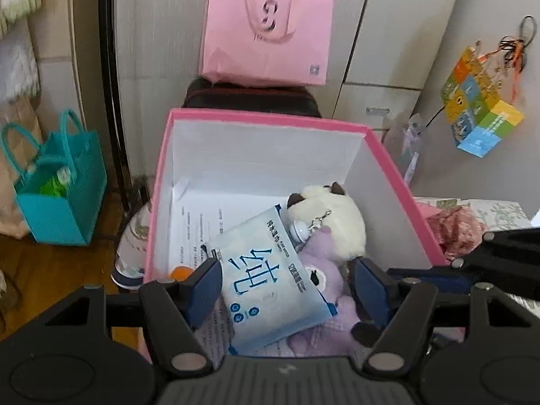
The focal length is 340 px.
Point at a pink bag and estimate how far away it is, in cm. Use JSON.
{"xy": [267, 33], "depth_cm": 75.9}
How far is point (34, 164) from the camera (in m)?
0.748
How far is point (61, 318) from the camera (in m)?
0.071
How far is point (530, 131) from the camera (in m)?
0.705
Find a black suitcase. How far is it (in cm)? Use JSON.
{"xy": [202, 94], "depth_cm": 80.1}
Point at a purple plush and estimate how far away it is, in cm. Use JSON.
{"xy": [330, 338], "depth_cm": 24.6}
